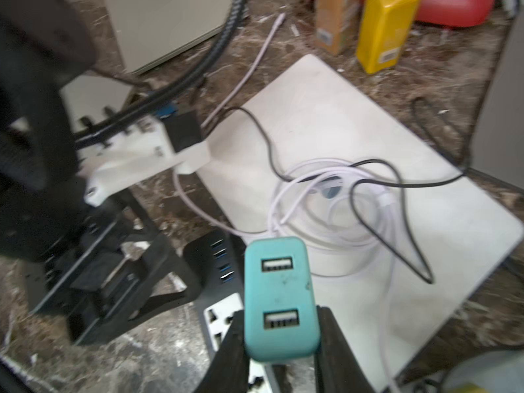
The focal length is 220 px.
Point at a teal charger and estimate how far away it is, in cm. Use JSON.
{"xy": [281, 328], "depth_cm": 7.0}
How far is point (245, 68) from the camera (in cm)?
32.9
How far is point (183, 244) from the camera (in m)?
0.255
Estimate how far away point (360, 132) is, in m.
0.256
